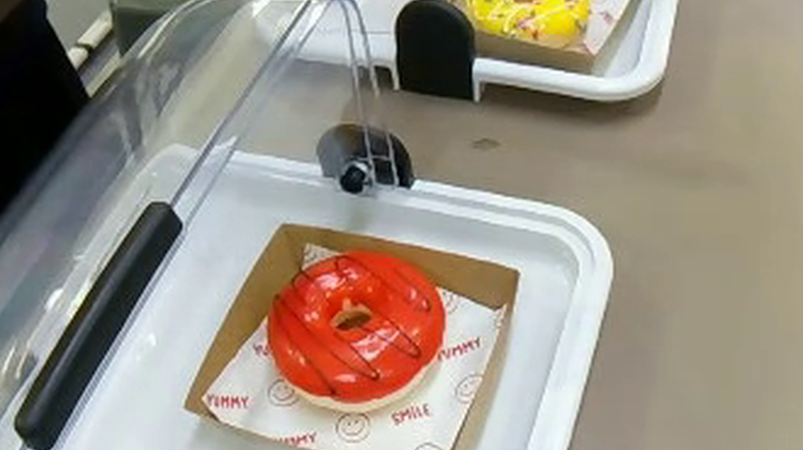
Taking depth into account, the yellow sprinkled donut at (536,3) and the red-glazed donut at (356,327) are 30.0 cm apart.
Judging by eye, the red-glazed donut at (356,327) is 45.5 cm from the camera.
The physical width of the red-glazed donut at (356,327) comes out to 9.2 cm.
